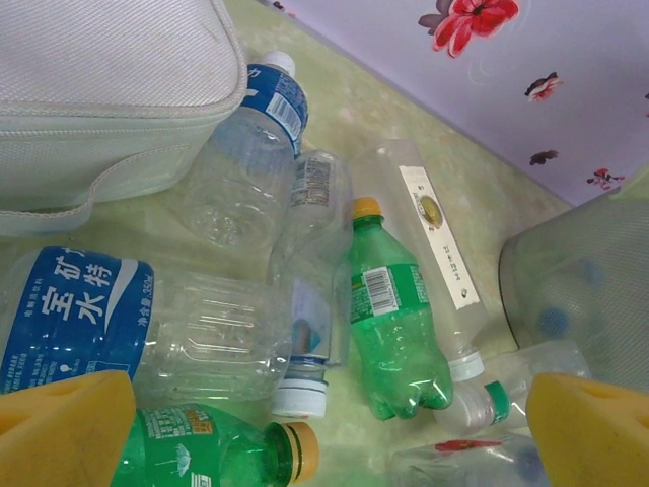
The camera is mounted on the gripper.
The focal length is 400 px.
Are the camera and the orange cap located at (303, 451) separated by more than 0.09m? Yep.
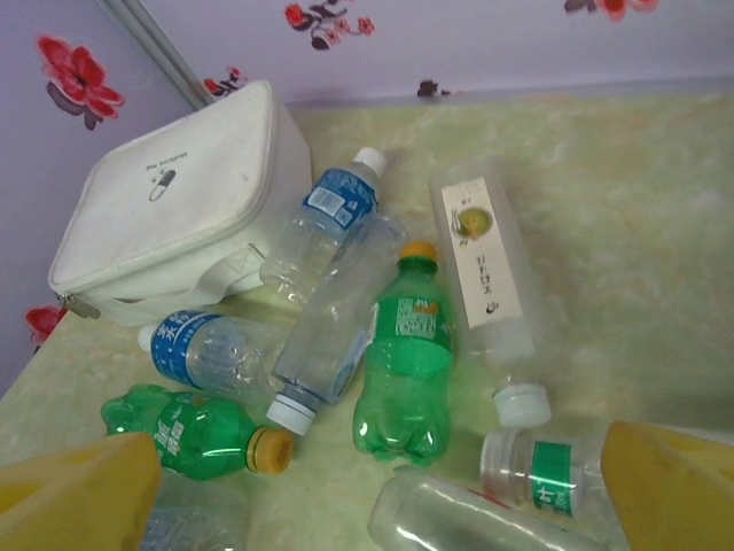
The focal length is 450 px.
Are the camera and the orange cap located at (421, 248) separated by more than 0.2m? Yep.
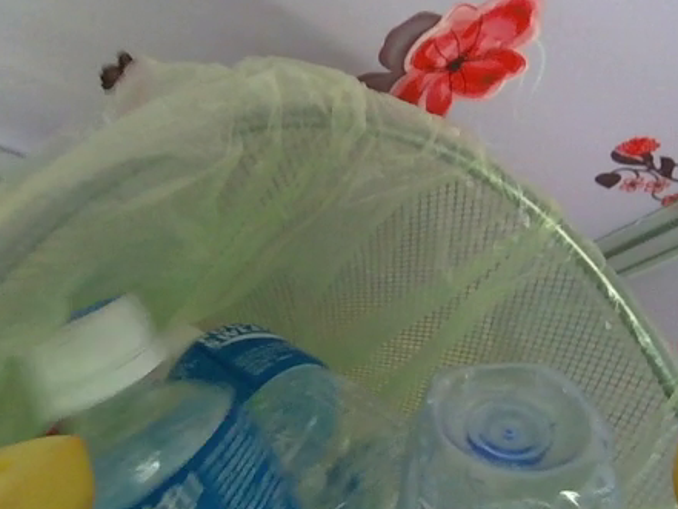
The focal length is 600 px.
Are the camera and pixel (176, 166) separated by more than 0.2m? Nope.
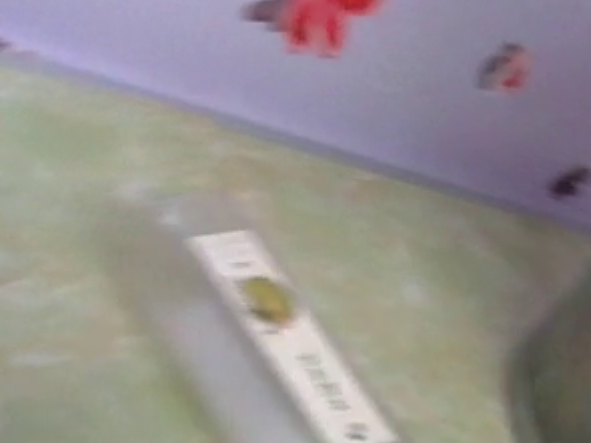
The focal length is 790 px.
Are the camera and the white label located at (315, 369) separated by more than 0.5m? Nope.
